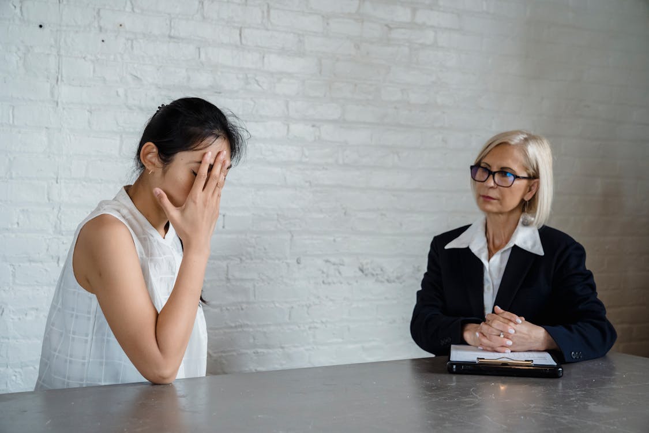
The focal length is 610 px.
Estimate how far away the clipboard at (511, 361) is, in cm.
145.1
